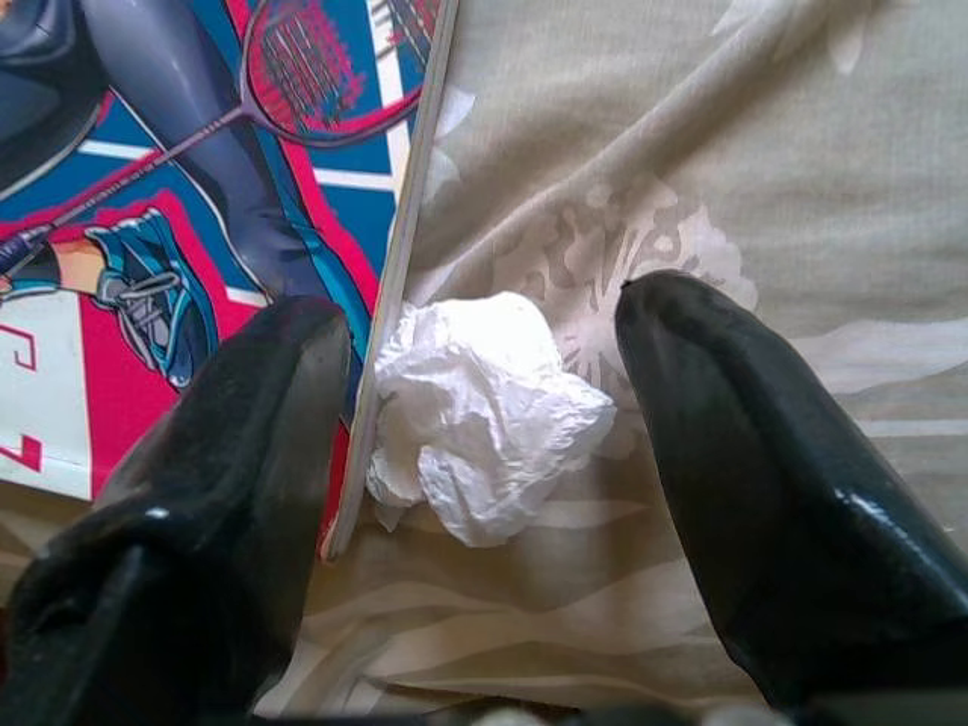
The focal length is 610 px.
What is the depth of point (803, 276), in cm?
11.7
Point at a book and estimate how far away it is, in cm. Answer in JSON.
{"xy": [291, 200], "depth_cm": 12.4}
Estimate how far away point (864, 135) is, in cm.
11.5
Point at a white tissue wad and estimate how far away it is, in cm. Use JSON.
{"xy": [486, 419], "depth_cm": 10.3}
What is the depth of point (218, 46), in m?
0.12
